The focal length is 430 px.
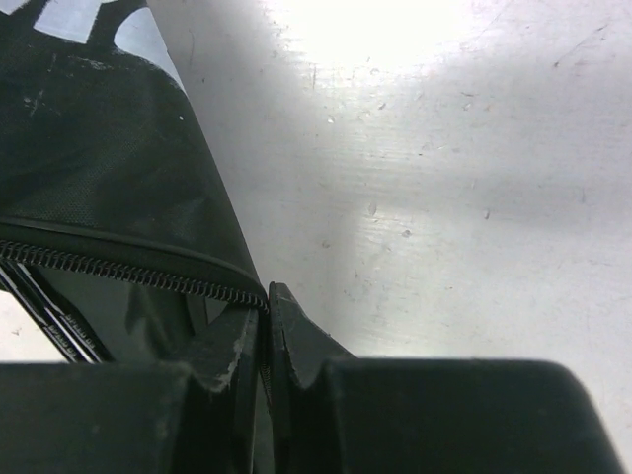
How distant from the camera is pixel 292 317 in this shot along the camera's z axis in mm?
105

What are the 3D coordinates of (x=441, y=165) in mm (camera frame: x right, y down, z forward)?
(59, -34, 209)

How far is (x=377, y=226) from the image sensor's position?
22.7 centimetres

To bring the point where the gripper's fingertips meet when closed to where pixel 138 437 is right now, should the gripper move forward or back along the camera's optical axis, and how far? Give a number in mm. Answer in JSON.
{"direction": "back", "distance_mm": 116}

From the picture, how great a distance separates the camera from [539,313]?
222 mm

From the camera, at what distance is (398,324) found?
0.244 m

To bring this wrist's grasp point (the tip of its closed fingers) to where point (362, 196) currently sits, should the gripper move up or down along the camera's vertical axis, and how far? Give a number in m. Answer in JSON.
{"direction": "up", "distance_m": 0.039}

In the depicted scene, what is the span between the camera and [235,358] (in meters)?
0.080

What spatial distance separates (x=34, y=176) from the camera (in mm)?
124

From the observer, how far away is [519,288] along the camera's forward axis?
0.220 meters

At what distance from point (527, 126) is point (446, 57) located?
0.046 metres

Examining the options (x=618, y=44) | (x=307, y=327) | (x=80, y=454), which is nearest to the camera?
(x=80, y=454)

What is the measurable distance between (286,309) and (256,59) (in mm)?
149

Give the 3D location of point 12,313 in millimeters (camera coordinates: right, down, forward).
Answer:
(-251, 64, 329)

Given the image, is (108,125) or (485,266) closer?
(108,125)

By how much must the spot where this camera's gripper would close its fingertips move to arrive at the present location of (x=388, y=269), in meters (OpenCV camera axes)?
(0.056, -0.001, 0.085)

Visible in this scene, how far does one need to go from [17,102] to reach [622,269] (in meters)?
0.258

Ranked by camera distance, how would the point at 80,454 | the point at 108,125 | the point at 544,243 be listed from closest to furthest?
the point at 80,454, the point at 108,125, the point at 544,243

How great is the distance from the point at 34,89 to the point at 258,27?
0.355 feet

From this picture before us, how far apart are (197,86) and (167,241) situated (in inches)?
5.19

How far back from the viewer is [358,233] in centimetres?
23.1

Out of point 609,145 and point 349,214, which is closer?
point 609,145

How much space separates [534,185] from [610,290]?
6.1cm

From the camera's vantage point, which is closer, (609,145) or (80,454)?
(80,454)

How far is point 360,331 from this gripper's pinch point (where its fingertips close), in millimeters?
117

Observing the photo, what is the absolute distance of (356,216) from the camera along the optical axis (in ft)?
0.747

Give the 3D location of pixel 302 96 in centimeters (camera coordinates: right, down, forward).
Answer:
(-0.7, -7.0, 21.3)
